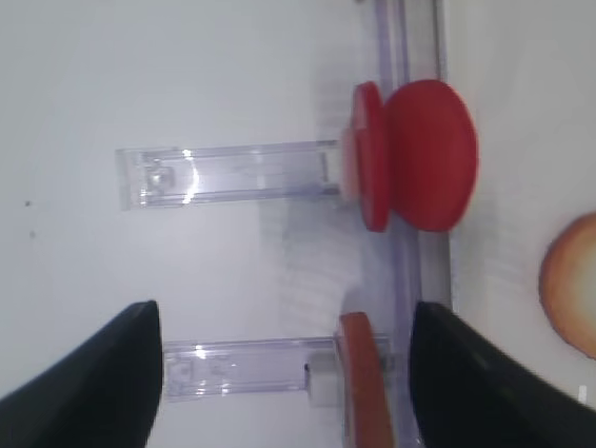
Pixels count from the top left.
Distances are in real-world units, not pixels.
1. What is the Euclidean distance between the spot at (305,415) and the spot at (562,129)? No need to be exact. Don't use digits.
Twenty-five centimetres.
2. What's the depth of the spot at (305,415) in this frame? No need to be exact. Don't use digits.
Thirty-five centimetres.
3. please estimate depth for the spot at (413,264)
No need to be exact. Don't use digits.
Thirty-four centimetres.
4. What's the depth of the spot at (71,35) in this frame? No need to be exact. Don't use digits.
Thirty-one centimetres.
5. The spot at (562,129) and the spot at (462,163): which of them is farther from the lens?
The spot at (562,129).
